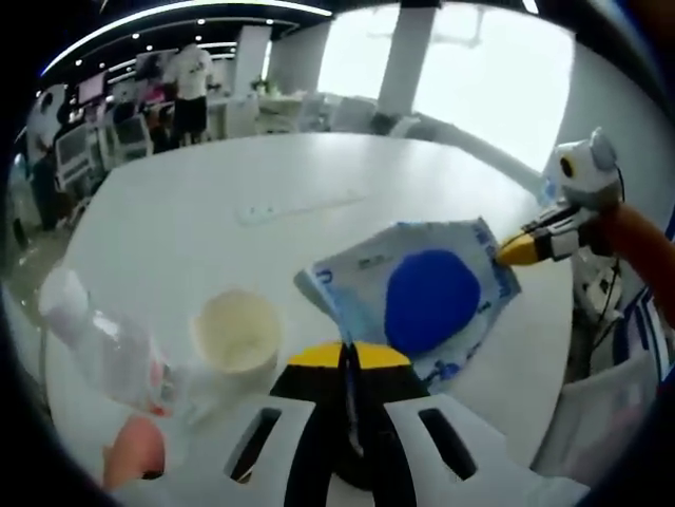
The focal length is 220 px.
is the camera less than 400 millimetres away from the white counter at column 211, row 232
1: Yes
2: No
Answer: 1: Yes
is the camera less than 100 millimetres away from the blue disc at column 417, row 299
1: No
2: Yes
Answer: 1: No
is the camera less than 1000 millimetres away from the spot at pixel column 353, row 126
1: No
2: Yes
Answer: 1: No
is the camera less than 500 millimetres away from the spot at pixel column 509, row 214
1: No
2: Yes
Answer: 1: No
